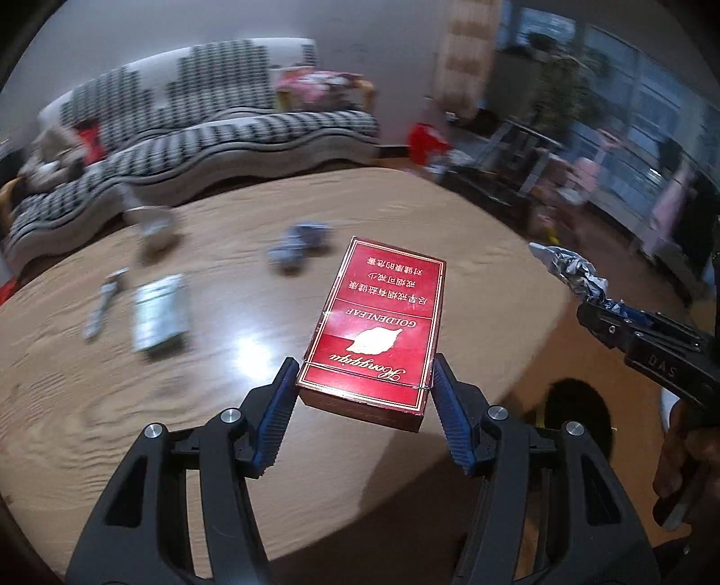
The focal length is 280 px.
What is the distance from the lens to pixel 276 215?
1.382 ft

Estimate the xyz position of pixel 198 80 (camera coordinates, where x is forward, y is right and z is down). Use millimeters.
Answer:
(869, -794, -1026)

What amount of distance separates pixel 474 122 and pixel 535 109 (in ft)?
2.044

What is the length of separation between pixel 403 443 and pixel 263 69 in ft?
5.284

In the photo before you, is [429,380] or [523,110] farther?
[523,110]

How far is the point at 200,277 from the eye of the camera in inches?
11.96

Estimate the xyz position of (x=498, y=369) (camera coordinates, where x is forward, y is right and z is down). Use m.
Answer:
(0.251, 0.141, 0.081)

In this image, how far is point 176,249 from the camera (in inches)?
13.32

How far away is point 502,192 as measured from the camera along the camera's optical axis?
114.4cm

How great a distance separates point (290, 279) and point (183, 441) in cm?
25.9

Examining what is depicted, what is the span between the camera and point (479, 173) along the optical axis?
131.5 cm

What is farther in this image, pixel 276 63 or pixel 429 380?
pixel 276 63

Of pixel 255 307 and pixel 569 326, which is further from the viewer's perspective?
pixel 569 326

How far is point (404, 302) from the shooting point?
0.133 meters

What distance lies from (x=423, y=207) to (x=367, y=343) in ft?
1.401

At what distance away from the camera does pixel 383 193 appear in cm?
51.6

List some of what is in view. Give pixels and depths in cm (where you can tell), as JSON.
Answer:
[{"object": "tabletop", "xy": [224, 405]}, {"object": "red cigarette carton", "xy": [383, 324], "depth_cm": 12.6}]

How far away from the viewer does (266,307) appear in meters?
0.282
